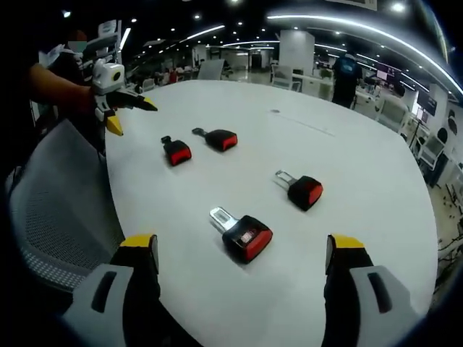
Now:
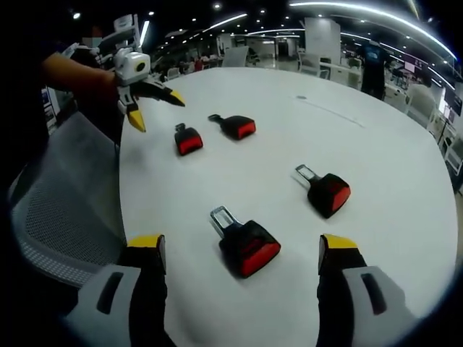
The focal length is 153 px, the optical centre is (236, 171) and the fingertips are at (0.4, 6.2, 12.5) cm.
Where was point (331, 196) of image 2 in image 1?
[307, 194]
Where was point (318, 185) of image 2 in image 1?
[295, 186]
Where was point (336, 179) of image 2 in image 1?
[310, 180]
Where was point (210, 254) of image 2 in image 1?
[212, 247]
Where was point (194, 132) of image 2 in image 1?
[182, 145]
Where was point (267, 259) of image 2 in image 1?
[263, 245]
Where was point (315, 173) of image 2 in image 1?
[292, 177]
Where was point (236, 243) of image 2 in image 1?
[235, 235]
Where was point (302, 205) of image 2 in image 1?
[283, 202]
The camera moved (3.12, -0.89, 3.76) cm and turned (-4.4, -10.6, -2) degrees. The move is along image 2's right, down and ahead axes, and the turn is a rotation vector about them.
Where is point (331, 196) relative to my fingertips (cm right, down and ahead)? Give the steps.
Match in image 1: (307, 194)
Lens distortion: too large to triangulate
Depth ≈ 15.5 cm
Right of the camera ≈ 11.4 cm
Down from the camera ≈ 3.1 cm
Offset = (right, down, depth) − fingertips = (11.4, 3.1, 15.5) − (0.4, 6.2, 12.5) = (11.0, -3.1, 3.0) cm
Would closing now pinch that exact spot? no
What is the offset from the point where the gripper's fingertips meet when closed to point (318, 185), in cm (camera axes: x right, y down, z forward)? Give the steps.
Match in image 1: (295, 186)
Lens distortion: too large to triangulate
Depth ≈ 17.4 cm
Right of the camera ≈ 10.5 cm
Down from the camera ≈ 1.8 cm
Offset = (right, down, depth) − fingertips = (10.5, 1.8, 17.4) − (0.4, 6.2, 12.5) = (10.1, -4.4, 4.9) cm
Would closing now pinch that exact spot? no
